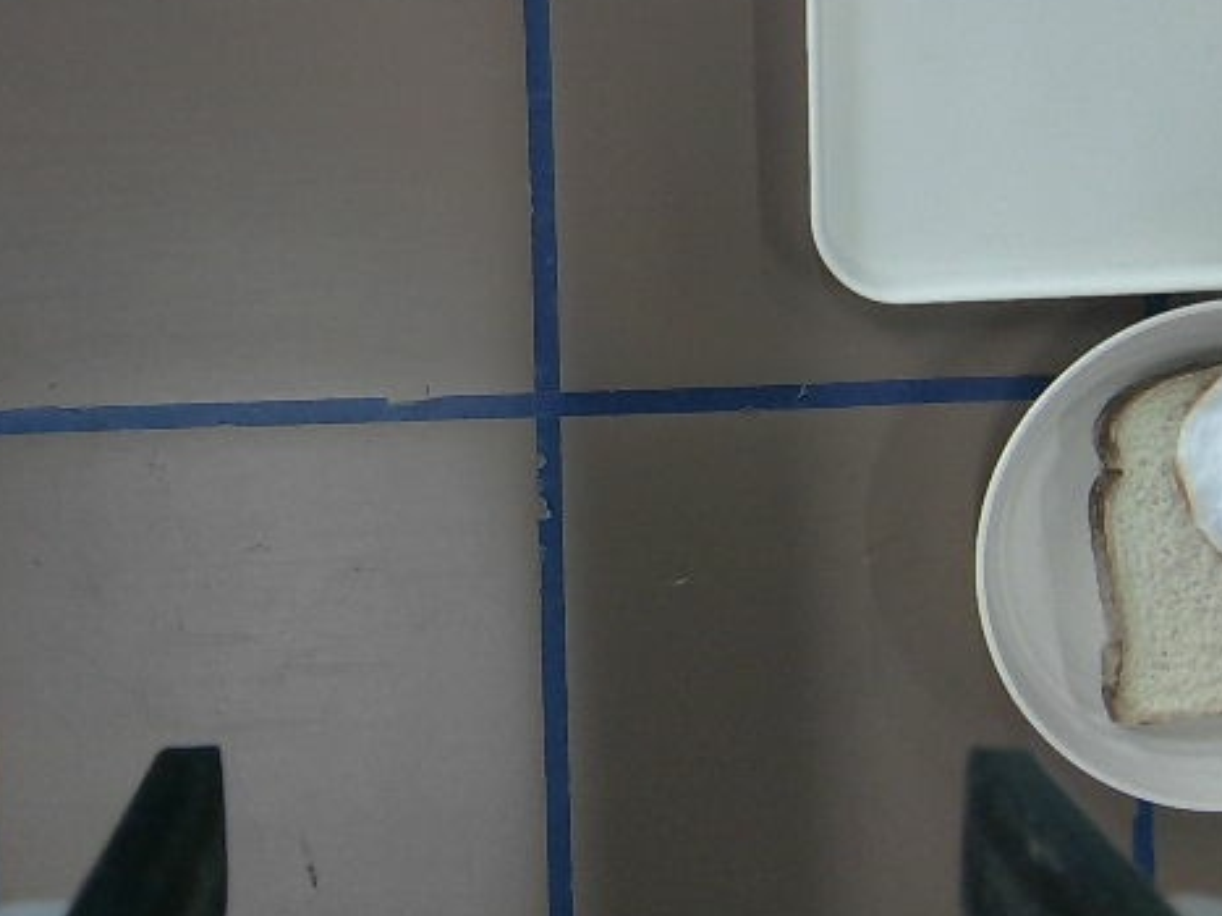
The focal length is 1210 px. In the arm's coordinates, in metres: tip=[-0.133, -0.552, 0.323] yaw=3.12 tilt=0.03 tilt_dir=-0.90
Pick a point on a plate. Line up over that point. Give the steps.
Plate: at (1034, 574)
Going straight down, the gripper lands at: (538, 417)
Gap right in the picture ≈ 0.197 m
Gap up in the picture ≈ -0.064 m
Picture right, in the arm's axes = (cos(yaw), sin(yaw)) = (cos(3.12), sin(3.12)) = (-1.000, 0.022)
Picture up, in the arm's axes = (-sin(yaw), cos(yaw)) = (-0.022, -1.000)
Move = gap right * picture right + gap up * picture up = 0.197 * (-1.000, 0.022) + (-0.064) * (-0.022, -1.000) = (-0.196, 0.068) m
Target = tip + move = (-0.133, -0.552) + (-0.196, 0.068) = (-0.329, -0.484) m
Length of the move = sqrt((-0.196)^2 + 0.068^2) = 0.207 m
Lined up to begin with (within 0.02 m)? 0.207 >= 0.02, so no
